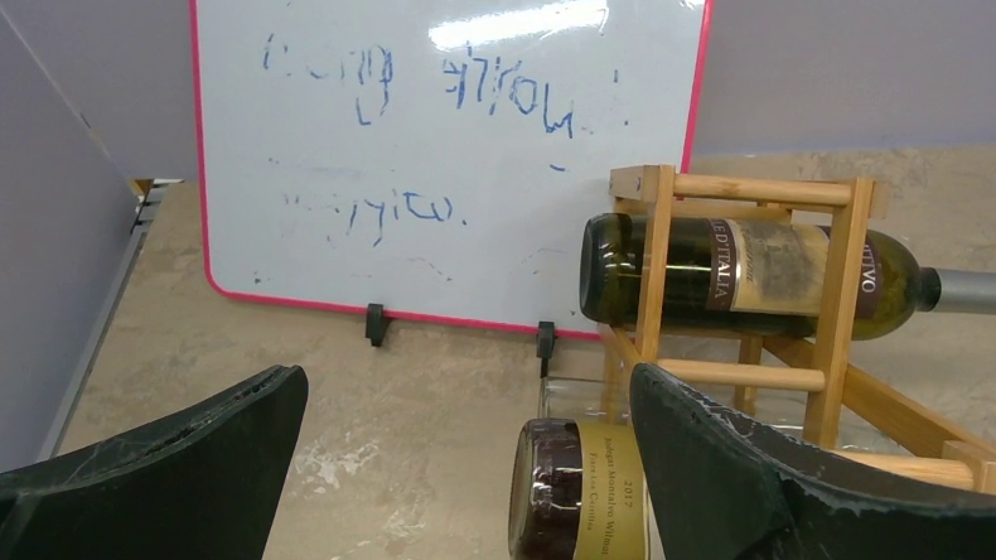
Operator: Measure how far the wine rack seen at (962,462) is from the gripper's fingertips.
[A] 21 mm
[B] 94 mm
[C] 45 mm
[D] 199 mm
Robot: [D]
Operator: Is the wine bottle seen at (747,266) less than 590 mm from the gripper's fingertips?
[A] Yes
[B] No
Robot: [A]
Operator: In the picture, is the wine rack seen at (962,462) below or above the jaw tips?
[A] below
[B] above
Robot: [A]
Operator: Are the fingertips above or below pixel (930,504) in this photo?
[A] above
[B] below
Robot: [A]
